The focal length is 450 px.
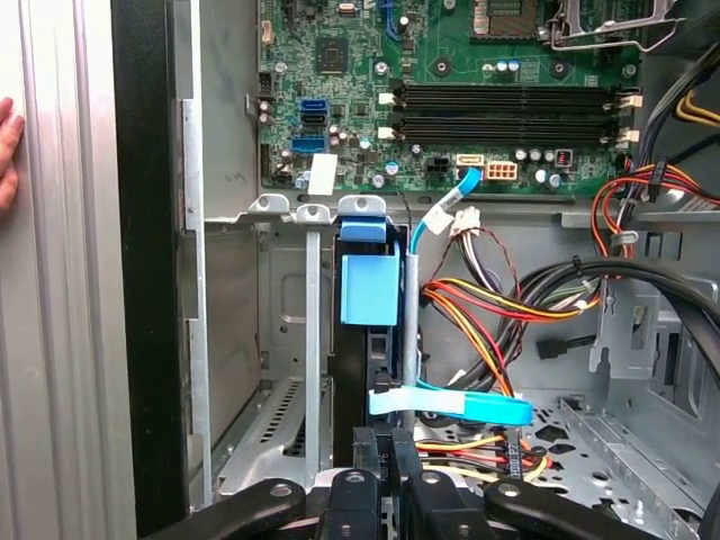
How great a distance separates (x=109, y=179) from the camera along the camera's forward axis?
326 millimetres

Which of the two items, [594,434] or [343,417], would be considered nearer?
[343,417]

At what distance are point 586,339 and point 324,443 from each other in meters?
0.22

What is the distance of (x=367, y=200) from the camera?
0.16m

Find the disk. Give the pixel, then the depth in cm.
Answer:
(369, 295), 16.5 cm

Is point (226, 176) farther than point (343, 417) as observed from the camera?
Yes

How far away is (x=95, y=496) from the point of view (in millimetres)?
360

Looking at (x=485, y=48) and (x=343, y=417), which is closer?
(x=343, y=417)

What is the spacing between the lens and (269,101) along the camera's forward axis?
291mm

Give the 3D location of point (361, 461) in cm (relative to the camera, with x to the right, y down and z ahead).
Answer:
(0.0, 5.6, 13.4)

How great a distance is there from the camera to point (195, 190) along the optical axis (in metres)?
0.15

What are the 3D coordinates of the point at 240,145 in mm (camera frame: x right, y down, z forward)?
(-72, -79, 268)

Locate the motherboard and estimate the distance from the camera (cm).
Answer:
[450, 90], 28.2 cm

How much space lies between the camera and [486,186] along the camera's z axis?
29.4 centimetres

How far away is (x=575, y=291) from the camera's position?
0.881 feet

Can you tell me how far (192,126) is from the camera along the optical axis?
151 millimetres

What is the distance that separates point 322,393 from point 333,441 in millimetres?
19

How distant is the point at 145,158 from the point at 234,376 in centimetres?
14.9

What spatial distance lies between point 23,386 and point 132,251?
0.961 ft
